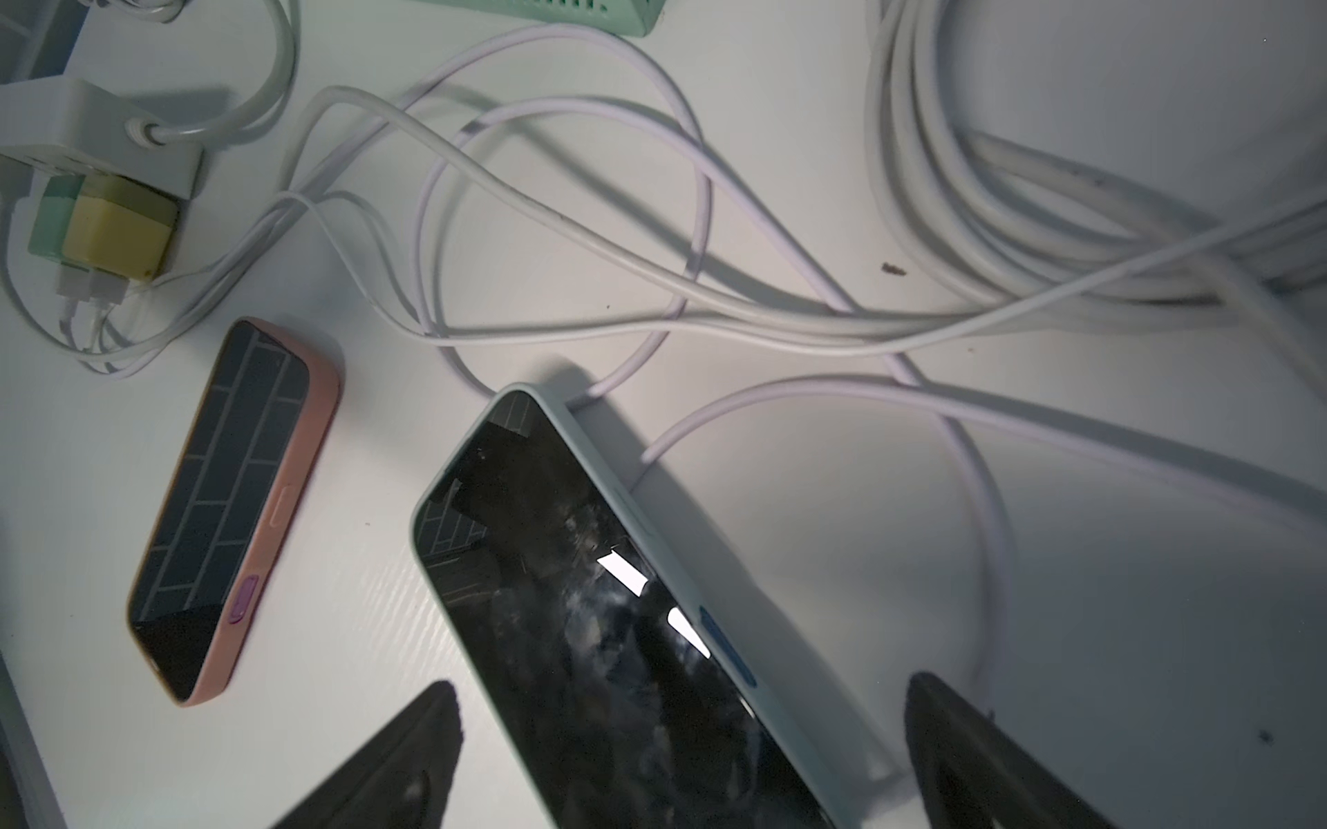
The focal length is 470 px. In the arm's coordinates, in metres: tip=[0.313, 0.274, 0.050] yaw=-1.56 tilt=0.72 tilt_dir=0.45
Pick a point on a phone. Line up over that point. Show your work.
Phone: pixel (610, 611)
Going straight down, the gripper lands at: (703, 664)
Gap right in the image ≈ -0.026 m
Gap up in the image ≈ 0.010 m
Image right, in the arm's axes = (cos(yaw), sin(yaw)) = (cos(-1.56), sin(-1.56)) = (0.011, -1.000)
Image up, in the arm's axes = (-sin(yaw), cos(yaw)) = (1.000, 0.011)
Move = gap right × image right + gap up × image up = -0.026 × (0.011, -1.000) + 0.010 × (1.000, 0.011) = (0.010, 0.026) m
Target = tip + move = (0.313, 0.274) + (0.010, 0.026) = (0.323, 0.300) m
Length of the move = √(0.010² + 0.026²) = 0.028 m
Lined up already (within 0.02 m)? 0.028 ≥ 0.02, so no
